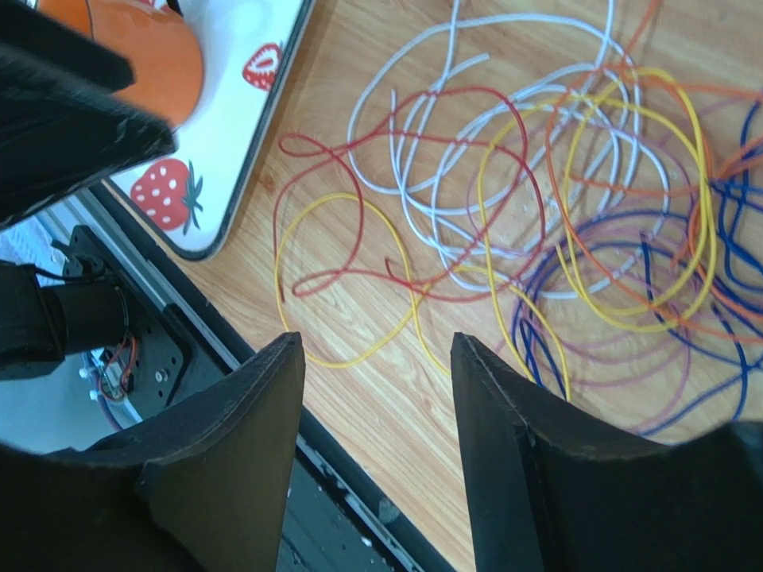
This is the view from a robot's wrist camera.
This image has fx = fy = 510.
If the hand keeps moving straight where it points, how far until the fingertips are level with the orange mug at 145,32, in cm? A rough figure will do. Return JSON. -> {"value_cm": 26}
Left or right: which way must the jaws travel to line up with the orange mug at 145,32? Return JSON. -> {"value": "left"}
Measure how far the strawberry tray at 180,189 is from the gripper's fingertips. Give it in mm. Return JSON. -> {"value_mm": 323}
